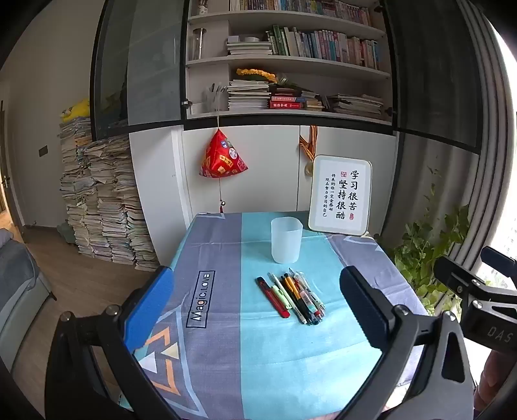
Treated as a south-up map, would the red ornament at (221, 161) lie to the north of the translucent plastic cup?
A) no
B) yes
A
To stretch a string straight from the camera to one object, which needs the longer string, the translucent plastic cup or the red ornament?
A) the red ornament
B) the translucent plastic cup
A
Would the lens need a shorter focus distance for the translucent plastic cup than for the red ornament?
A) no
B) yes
B
